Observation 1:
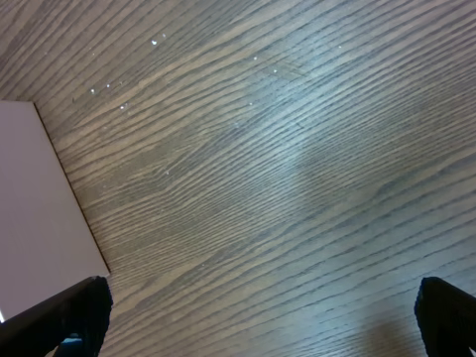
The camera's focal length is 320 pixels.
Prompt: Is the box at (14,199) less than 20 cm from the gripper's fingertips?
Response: No.

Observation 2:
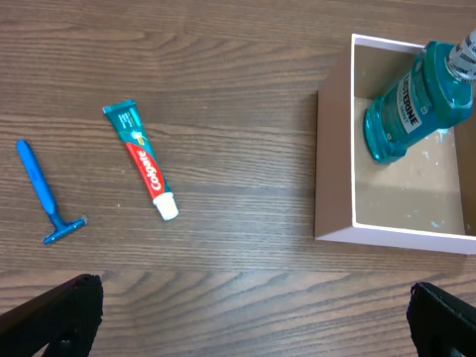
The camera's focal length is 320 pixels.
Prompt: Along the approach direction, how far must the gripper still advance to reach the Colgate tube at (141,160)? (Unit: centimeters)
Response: Roughly 23.1 cm.

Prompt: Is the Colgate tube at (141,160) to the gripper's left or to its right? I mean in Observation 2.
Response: Left.

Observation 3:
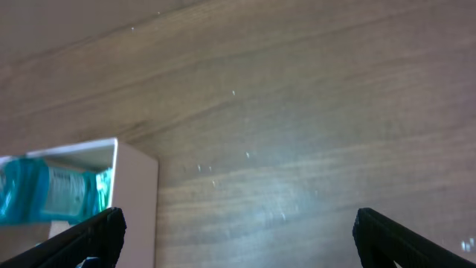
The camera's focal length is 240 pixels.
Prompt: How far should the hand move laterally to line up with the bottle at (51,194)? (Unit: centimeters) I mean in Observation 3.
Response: Left 22.8 cm.

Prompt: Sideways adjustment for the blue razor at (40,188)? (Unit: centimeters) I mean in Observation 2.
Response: Left 20.7 cm.

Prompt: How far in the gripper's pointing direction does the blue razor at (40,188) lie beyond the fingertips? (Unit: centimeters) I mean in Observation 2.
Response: Roughly 20.4 cm.

